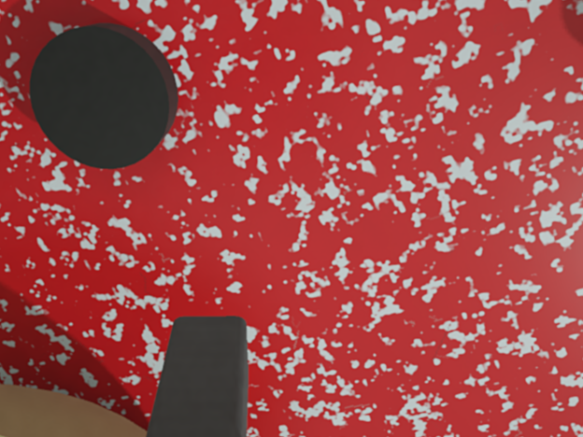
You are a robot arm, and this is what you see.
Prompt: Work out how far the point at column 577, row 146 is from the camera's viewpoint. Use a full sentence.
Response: Along the camera's viewing axis, the point at column 577, row 146 is 0.159m out.

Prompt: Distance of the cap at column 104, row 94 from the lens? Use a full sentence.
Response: In camera coordinates, the cap at column 104, row 94 has a depth of 0.144m.

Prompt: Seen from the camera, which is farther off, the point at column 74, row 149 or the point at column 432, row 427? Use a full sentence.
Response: Between the point at column 74, row 149 and the point at column 432, row 427, the greater distance from the camera belongs to the point at column 432, row 427.

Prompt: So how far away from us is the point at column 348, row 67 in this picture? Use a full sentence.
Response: The camera's distance to the point at column 348, row 67 comes out to 0.151m.

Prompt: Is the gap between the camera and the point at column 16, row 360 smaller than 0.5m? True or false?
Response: True

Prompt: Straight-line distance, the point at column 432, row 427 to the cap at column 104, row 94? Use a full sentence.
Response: The 3D distance between the point at column 432, row 427 and the cap at column 104, row 94 comes to 0.160m.

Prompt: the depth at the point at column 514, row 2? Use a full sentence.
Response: The camera sees the point at column 514, row 2 at a depth of 0.144m.

